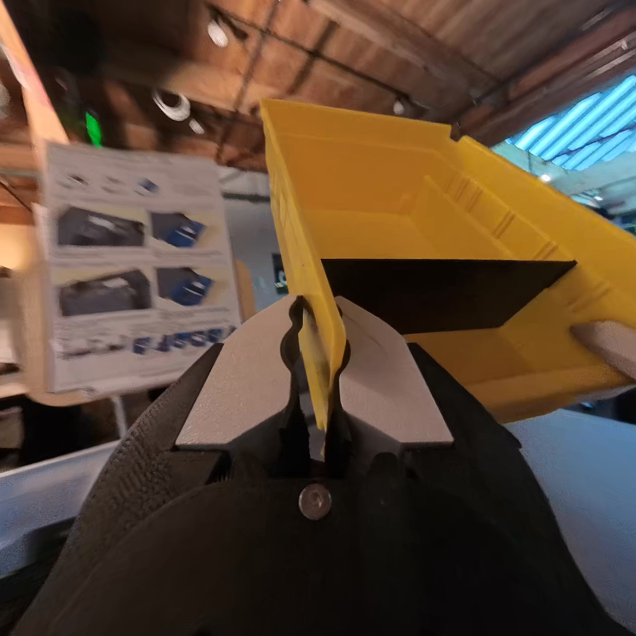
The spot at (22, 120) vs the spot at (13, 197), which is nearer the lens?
The closer one is the spot at (22, 120).
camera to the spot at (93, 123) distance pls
Around 2.66 m.
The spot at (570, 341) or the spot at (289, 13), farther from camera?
The spot at (289, 13) is the farther one.
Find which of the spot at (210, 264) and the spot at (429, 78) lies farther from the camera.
That's the spot at (429, 78).
